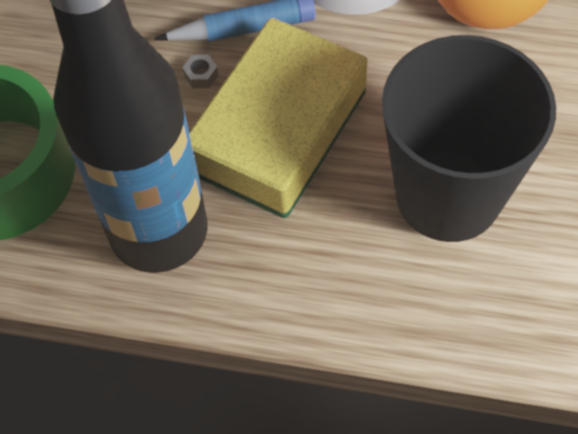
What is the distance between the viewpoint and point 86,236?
0.60 meters

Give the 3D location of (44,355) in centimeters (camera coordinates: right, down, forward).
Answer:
(-37.3, 21.2, 154.3)

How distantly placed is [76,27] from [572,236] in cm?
32.1

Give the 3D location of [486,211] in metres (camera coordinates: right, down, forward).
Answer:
(0.108, -0.003, 0.551)

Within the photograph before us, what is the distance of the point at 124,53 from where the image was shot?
440mm

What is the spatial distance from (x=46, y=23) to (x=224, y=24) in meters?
0.12

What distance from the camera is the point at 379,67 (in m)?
0.66

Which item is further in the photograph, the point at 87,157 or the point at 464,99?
the point at 464,99

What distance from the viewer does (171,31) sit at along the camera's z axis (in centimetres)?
65.9

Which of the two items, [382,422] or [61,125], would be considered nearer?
[61,125]

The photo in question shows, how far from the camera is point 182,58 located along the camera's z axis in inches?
26.11

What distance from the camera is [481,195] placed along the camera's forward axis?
52.5cm

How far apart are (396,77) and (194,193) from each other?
0.410ft

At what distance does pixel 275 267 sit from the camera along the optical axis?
58.9 cm

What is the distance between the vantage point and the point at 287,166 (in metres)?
0.58

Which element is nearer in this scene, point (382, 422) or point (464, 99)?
point (464, 99)

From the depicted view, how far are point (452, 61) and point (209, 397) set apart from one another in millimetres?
1033
